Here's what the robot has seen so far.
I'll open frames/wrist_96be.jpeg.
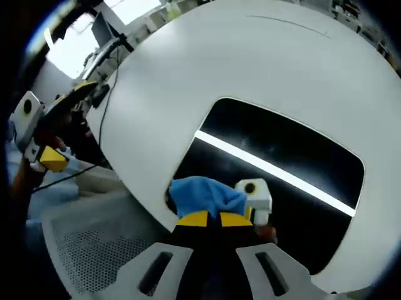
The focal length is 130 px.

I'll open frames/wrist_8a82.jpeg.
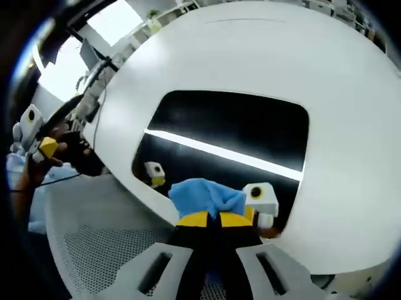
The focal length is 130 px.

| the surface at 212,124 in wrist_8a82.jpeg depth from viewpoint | 6.4 inches |
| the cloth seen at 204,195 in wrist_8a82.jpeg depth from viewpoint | 4.4 inches |
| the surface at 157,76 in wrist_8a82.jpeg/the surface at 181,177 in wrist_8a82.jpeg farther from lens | the surface at 157,76 in wrist_8a82.jpeg |
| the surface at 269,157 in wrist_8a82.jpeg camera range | 5.0 inches |
